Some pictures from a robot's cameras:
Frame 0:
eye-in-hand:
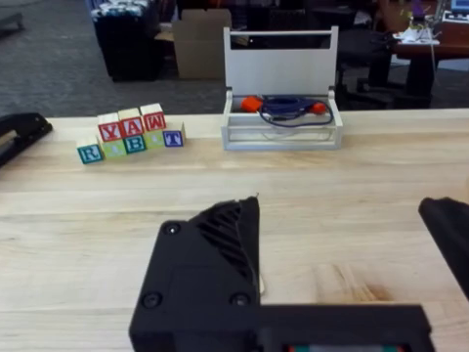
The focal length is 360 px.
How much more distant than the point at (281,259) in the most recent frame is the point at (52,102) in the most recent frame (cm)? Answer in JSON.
{"answer_cm": 261.2}
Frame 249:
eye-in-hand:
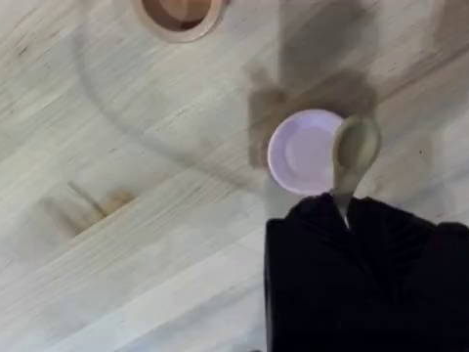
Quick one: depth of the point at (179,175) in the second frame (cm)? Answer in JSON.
{"answer_cm": 33.1}
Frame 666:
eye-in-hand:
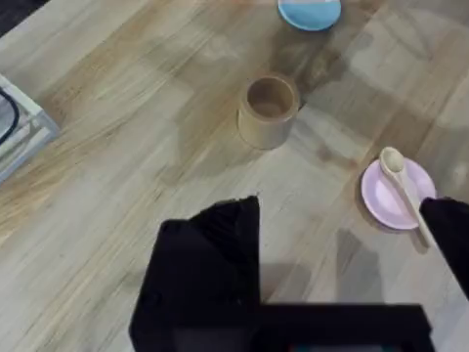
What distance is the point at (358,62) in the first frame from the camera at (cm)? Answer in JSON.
{"answer_cm": 196.7}
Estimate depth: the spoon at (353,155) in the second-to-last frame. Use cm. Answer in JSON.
{"answer_cm": 19.4}
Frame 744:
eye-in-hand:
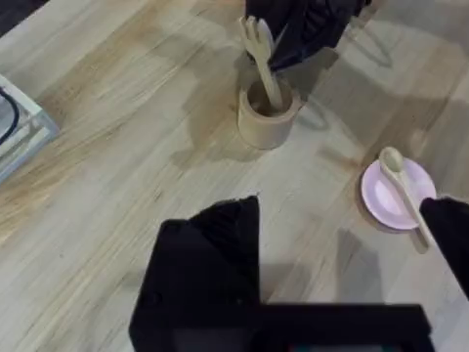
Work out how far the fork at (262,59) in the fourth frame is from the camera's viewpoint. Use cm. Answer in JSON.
{"answer_cm": 27.9}
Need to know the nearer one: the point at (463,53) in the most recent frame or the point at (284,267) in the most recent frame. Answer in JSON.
{"answer": "point at (284,267) in the most recent frame"}
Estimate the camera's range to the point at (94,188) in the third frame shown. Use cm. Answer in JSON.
{"answer_cm": 36.4}
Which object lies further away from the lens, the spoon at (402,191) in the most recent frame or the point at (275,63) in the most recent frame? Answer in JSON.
{"answer": "spoon at (402,191) in the most recent frame"}
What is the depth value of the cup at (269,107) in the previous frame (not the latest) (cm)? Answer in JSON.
{"answer_cm": 37.3}
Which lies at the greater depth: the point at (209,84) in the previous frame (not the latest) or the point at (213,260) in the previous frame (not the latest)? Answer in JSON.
{"answer": "point at (209,84) in the previous frame (not the latest)"}
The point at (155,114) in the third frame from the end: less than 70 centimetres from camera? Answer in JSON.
{"answer": true}
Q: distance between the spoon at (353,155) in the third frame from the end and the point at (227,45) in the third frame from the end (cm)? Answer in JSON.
{"answer_cm": 15.0}
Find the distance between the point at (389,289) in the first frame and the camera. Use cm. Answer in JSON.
{"answer_cm": 33.5}
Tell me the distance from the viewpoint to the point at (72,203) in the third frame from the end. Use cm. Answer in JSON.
{"answer_cm": 34.2}
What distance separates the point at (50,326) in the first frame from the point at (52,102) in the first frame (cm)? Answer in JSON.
{"answer_cm": 304.3}
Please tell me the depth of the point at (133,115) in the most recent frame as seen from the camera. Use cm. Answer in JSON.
{"answer_cm": 39.2}
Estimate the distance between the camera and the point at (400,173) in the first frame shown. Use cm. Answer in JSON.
{"answer_cm": 48.5}
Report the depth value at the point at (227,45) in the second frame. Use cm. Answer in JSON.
{"answer_cm": 28.7}
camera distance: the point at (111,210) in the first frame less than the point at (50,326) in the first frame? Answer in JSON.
{"answer": false}
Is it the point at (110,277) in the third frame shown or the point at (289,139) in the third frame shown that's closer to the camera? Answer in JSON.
{"answer": "point at (110,277) in the third frame shown"}
